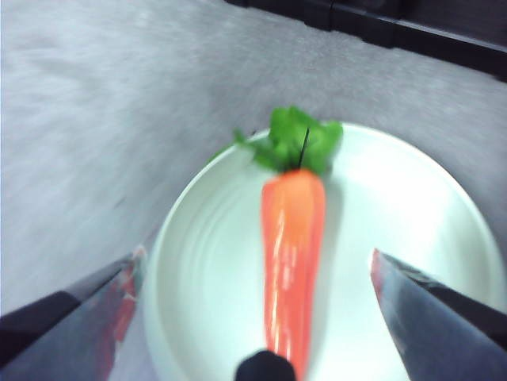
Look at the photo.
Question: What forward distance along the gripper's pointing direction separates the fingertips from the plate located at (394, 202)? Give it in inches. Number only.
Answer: 3.6

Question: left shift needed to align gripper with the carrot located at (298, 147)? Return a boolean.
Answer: false

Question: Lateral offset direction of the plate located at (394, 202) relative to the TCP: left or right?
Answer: right

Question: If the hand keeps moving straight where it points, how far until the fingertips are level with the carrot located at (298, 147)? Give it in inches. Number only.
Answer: 3.8

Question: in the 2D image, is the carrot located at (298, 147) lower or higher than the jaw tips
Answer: higher

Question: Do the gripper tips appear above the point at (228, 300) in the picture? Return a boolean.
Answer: true

